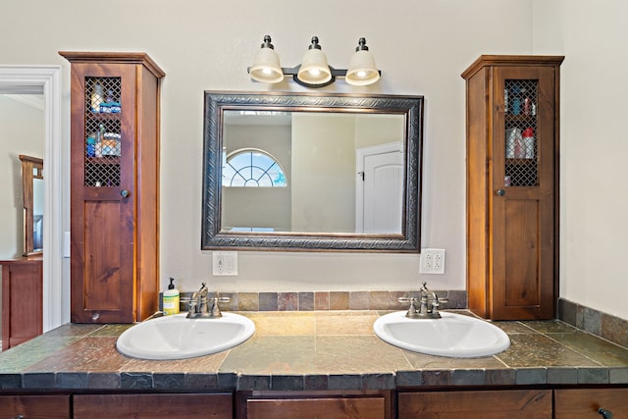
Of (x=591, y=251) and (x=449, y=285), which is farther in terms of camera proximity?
(x=449, y=285)

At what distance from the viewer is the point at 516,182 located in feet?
4.68

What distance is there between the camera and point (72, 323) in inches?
53.8

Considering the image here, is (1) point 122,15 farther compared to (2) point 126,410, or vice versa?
(1) point 122,15

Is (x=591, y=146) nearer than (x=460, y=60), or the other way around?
(x=591, y=146)

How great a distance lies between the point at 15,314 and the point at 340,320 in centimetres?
311

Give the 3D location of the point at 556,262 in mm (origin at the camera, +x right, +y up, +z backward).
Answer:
(1116, -243, -1428)

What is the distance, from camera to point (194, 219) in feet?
5.14

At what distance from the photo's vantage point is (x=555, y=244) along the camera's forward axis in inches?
56.0

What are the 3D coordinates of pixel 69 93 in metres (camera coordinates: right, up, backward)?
(-1.22, 0.58, -1.55)

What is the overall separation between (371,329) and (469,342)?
436 mm

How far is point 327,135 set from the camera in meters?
1.59

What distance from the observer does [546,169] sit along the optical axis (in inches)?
55.6

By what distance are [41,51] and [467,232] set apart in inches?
90.9

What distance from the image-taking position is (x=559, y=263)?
1.43 metres

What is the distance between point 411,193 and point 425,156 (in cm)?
21

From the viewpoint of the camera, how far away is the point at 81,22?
154 centimetres

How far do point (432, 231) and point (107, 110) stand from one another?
64.2 inches

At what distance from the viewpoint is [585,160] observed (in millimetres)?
1307

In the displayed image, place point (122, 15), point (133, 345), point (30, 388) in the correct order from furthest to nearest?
point (122, 15) → point (133, 345) → point (30, 388)

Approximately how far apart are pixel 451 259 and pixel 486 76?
0.88 meters

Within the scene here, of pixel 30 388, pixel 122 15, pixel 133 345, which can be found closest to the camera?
pixel 30 388

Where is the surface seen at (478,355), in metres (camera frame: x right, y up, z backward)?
(0.56, -0.50, -1.06)
